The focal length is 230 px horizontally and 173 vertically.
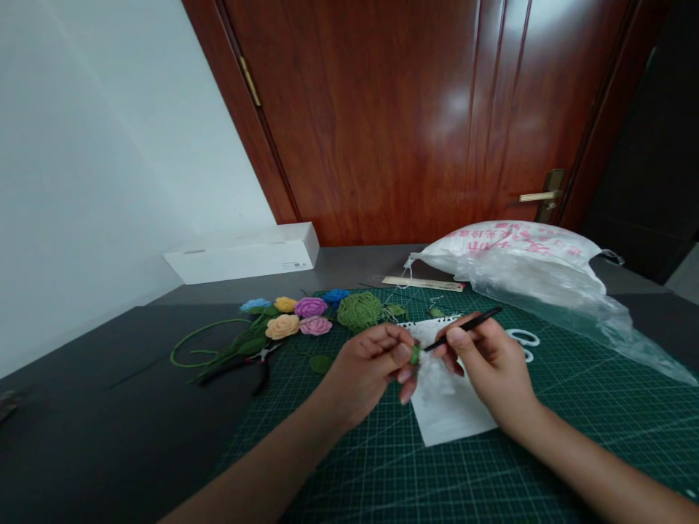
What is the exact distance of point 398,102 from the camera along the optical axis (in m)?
0.60

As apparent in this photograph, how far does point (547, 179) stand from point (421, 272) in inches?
22.95

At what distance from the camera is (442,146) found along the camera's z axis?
25.03 inches

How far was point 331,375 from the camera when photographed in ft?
0.77

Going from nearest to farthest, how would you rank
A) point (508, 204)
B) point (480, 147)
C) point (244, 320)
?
point (244, 320), point (480, 147), point (508, 204)

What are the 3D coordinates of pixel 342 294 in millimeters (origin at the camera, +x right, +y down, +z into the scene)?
(-13, 94, 519)

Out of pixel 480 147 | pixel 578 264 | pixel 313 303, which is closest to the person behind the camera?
pixel 578 264

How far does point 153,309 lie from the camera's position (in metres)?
0.66

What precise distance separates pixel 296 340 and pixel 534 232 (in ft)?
1.77

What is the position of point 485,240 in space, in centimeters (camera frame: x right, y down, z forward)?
(27.7, -5.9, 42.6)

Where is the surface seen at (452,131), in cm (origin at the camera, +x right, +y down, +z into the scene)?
(29.3, -49.9, 60.6)

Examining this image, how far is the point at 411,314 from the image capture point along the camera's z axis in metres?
0.44

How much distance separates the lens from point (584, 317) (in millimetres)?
222

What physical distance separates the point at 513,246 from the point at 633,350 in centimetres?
23.5

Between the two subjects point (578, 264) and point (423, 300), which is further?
point (423, 300)

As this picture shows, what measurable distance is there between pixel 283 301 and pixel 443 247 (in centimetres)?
35.8

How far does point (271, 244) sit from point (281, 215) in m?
0.26

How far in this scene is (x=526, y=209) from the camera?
672mm

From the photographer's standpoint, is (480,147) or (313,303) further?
(480,147)

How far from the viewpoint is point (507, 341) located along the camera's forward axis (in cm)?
18.9

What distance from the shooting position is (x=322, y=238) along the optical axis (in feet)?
3.11

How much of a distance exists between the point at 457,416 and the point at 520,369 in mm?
144

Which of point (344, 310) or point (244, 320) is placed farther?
point (244, 320)
